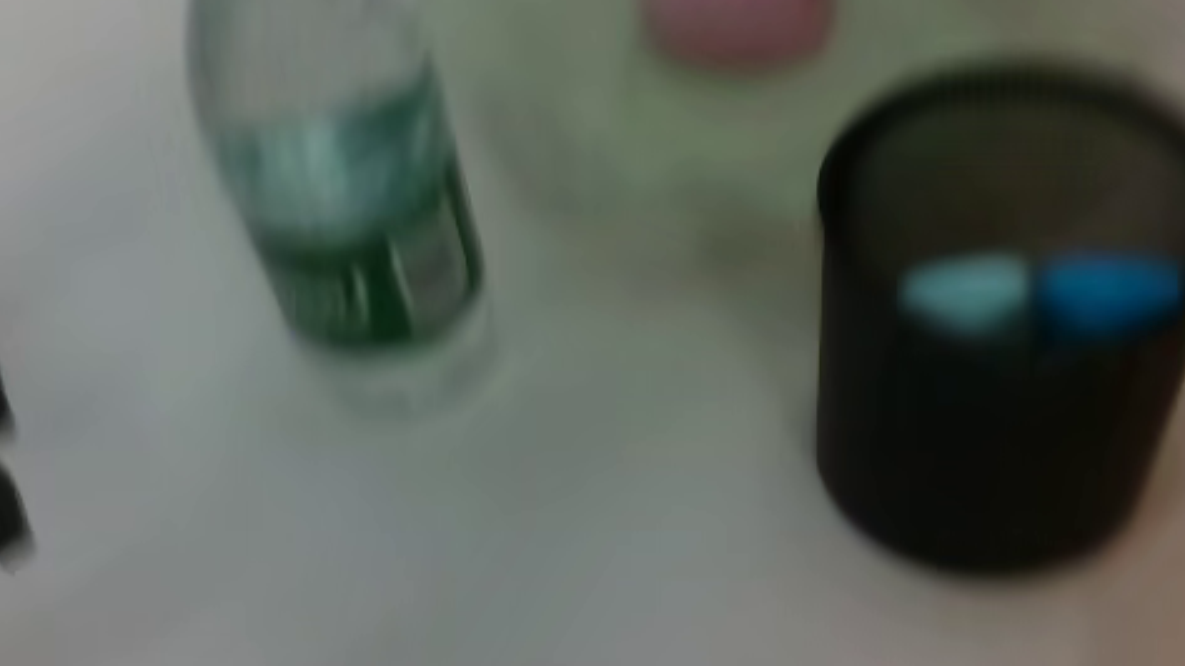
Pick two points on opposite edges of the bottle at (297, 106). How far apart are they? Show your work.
Actual size ≈ 5.8 cm
Opposite edges: (205, 136), (431, 64)
Apparent size = √((431 - 205)² + (136 - 64)²) = 237 px
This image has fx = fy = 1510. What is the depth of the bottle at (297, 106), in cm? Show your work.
Depth = focal length × actual size / apparent size = 1510 × 5.8 / 237 = 37.0 cm
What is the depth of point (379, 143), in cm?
35.9
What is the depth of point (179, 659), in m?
0.381
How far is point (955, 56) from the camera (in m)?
0.464
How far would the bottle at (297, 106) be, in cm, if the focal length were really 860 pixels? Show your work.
Depth = focal length × actual size / apparent size = 860 × 5.8 / 237 = 21.0 cm
